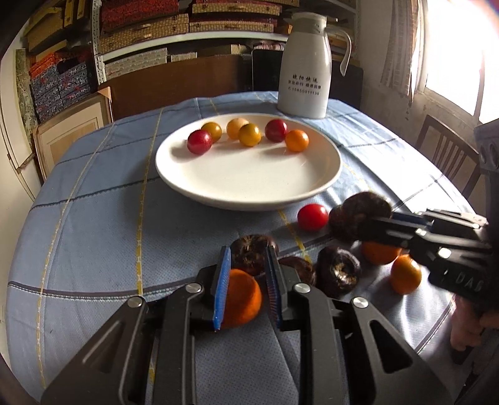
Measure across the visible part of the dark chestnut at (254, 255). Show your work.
Physical size ≈ 3.4 cm
Endpoints: (253, 234), (256, 275)
Size in the image = √((256 − 253)² + (275 − 234)²) = 41 px
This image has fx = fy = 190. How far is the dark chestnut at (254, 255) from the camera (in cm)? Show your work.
Depth = focal length × physical size / size in the image = 190 × 3.4 / 41 = 15.8 cm
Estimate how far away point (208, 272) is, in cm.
9.5
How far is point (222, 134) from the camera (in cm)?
33.0
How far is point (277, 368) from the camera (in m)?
0.10
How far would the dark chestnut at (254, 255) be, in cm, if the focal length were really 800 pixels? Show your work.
Depth = focal length × physical size / size in the image = 800 × 3.4 / 41 = 66.3 cm
